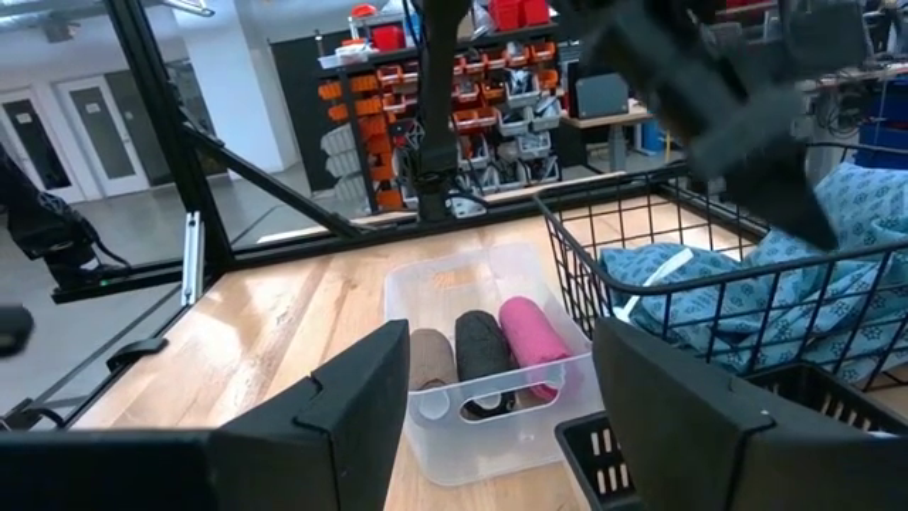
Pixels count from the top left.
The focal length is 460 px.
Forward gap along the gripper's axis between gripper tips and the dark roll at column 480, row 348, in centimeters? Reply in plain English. Moving straight along its axis, the tool tip reaches the level of the dark roll at column 480, row 348 after 21.4cm.
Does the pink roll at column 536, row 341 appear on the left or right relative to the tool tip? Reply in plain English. Aligning the TCP with the pink roll at column 536, row 341 requires a shift to the right.
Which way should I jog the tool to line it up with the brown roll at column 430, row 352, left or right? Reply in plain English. Horizontally, the brown roll at column 430, row 352 is offset from the gripper to the left.
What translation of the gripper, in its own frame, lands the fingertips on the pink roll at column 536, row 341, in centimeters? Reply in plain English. In the tool frame, the offset from the fingertips to the pink roll at column 536, row 341 is 5.1cm to the right, 12.6cm down and 20.9cm forward.
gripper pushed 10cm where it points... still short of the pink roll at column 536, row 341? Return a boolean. True
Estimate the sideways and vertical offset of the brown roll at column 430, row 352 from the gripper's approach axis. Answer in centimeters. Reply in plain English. To line the gripper up with the brown roll at column 430, row 352 in its own frame, it should move 3.0cm to the left and 13.6cm down.
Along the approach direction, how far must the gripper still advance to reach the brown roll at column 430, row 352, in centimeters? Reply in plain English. In the pointing direction, the distance still to close between the jaws and the brown roll at column 430, row 352 is 20.9cm.
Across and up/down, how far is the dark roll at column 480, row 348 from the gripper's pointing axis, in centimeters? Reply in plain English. Aligning the claw with the dark roll at column 480, row 348 in the gripper's own frame takes 0.8cm to the right and 13.5cm down.
